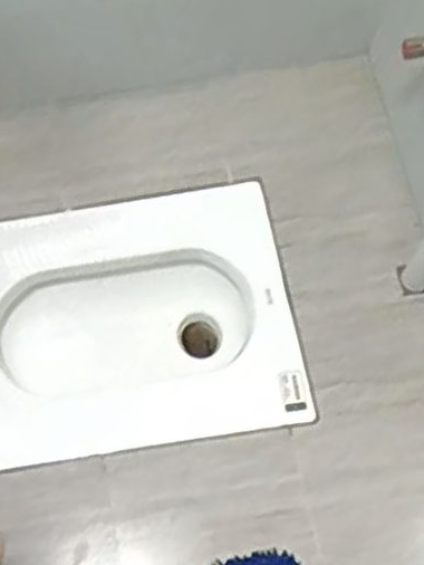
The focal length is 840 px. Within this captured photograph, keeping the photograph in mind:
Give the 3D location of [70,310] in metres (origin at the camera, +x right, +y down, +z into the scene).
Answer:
(-0.240, 0.049, 1.415)

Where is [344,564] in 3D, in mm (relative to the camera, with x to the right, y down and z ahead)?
(191, 410, 1224)

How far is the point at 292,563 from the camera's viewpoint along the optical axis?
120.6 centimetres

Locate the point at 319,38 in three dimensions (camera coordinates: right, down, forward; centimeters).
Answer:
(18.0, -41.3, 148.0)

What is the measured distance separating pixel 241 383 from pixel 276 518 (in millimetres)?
210

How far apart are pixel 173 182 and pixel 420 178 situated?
0.394m

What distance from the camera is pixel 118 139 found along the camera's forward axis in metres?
1.443

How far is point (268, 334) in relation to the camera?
1345 millimetres

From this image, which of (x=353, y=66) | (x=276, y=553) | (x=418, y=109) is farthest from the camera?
(x=353, y=66)

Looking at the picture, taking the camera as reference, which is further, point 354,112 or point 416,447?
point 354,112

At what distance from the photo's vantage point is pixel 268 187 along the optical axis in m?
1.427

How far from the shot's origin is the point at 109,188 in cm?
139.4

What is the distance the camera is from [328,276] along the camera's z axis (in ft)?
4.534

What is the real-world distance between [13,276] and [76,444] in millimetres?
302

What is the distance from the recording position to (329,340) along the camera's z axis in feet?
4.398

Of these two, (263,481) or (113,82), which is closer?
(263,481)

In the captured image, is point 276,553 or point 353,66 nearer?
point 276,553

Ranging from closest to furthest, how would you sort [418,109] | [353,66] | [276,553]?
[276,553] < [418,109] < [353,66]

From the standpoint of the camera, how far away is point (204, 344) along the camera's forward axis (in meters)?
1.476

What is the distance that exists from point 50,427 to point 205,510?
0.268 meters

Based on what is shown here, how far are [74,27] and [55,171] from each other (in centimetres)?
24.3

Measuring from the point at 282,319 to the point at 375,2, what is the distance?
0.548 m

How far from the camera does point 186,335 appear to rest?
147.8 centimetres
